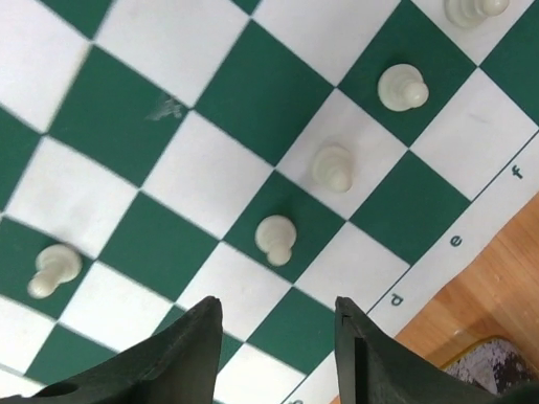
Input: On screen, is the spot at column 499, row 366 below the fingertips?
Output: yes
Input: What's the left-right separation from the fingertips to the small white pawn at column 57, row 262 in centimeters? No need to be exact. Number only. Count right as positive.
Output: -9
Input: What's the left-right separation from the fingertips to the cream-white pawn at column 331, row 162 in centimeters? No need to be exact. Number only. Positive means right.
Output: +2
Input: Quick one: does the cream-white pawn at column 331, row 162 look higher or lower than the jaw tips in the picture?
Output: higher
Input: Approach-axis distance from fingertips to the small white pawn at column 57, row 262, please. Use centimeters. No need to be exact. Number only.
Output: 3
